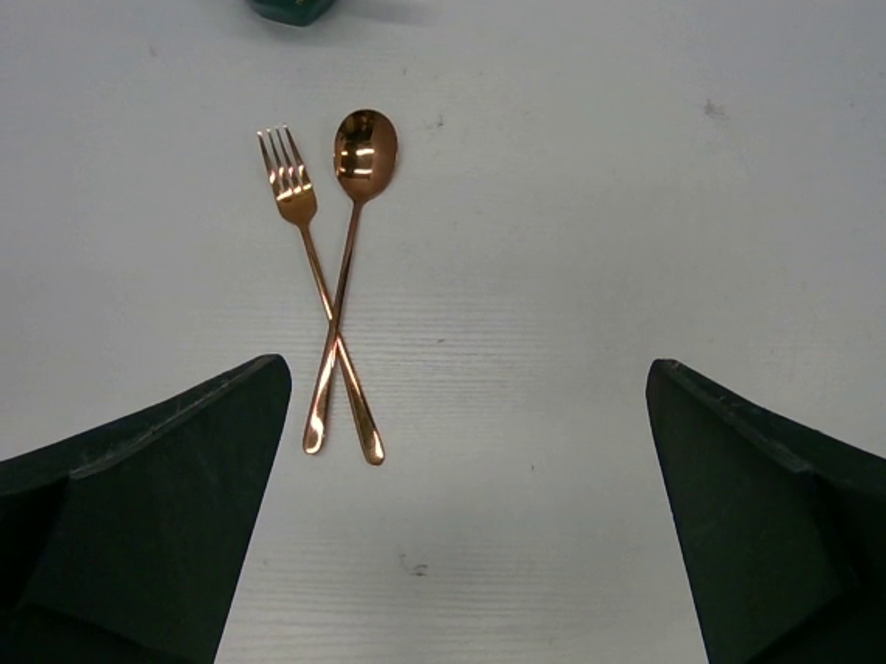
Relative to the gripper, the copper spoon at (x=366, y=135) is on the left.
To avoid the fork at (x=295, y=194), the gripper should sidestep right.
